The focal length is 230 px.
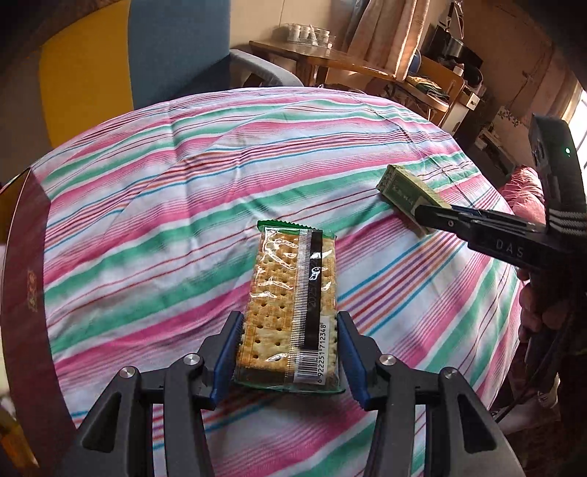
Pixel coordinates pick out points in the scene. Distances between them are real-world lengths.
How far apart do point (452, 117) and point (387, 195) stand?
196.0cm

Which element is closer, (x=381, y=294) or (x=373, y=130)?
(x=381, y=294)

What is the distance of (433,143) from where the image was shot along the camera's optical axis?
0.33 meters

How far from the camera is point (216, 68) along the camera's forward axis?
1.874 ft

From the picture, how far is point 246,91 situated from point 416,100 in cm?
139.2

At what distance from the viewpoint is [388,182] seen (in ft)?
0.63

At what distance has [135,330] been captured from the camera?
0.11 m

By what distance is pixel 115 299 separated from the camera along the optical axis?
113 millimetres

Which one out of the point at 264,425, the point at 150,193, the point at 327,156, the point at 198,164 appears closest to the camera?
the point at 264,425

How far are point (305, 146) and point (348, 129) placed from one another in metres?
0.10

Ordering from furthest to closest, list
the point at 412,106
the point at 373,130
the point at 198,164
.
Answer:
the point at 412,106 → the point at 373,130 → the point at 198,164

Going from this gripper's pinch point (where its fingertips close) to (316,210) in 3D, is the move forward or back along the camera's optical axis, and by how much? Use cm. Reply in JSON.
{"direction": "forward", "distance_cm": 4.9}

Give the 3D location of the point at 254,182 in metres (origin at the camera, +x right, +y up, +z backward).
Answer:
(-0.030, 0.064, -0.187)

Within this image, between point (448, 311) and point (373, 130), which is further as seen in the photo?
point (373, 130)

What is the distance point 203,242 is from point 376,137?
28.4 centimetres

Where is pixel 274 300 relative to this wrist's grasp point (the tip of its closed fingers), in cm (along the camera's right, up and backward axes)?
(-0.7, 1.3, 1.7)

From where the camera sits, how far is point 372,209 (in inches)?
7.57

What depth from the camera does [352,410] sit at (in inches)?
4.05

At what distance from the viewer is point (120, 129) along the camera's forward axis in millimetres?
204

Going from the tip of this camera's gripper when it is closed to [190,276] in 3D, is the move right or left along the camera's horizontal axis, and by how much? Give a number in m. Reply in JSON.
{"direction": "left", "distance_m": 0.062}

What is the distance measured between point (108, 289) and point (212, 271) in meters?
0.08

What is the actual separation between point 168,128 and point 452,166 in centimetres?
44.6

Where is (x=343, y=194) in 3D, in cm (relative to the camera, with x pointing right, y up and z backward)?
(5.0, 5.6, -19.6)

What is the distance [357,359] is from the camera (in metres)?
0.08

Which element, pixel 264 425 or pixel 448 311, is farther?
pixel 448 311

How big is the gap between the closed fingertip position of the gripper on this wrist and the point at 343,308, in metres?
0.04

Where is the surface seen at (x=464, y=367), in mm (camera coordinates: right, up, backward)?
(139, -87, -122)
